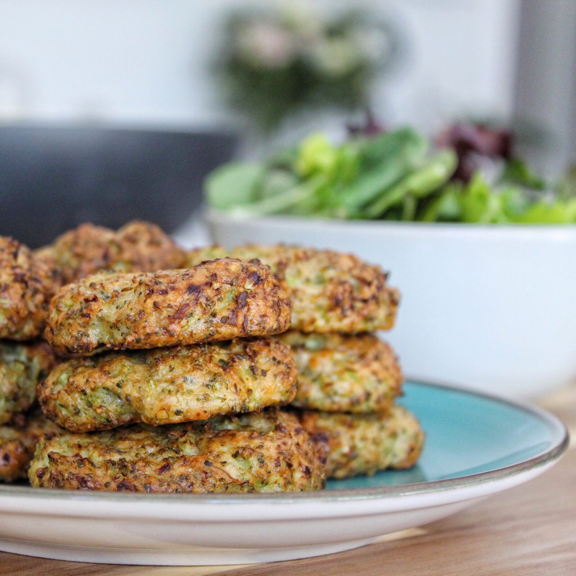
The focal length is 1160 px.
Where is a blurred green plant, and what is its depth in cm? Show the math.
Pixel: (302, 60)
Edges: (219, 70), (397, 46)
Apparent span = √((397 − 219)² + (70 − 46)²) = 180 px
Real span ≈ 22.1 cm
Depth = focal length × real span ÷ apparent span = 1160 × 22.1 ÷ 180 = 142.4 cm
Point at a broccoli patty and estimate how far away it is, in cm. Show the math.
Pixel: (185, 457)
Edges: (30, 466), (316, 454)
Apparent span = √((316 − 30)² + (466 − 454)²) = 286 px
Real span ≈ 7.1 cm
Depth = focal length × real span ÷ apparent span = 1160 × 7.1 ÷ 286 = 28.8 cm
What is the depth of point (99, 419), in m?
0.287
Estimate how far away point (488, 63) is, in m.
1.724
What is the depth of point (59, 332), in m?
0.289
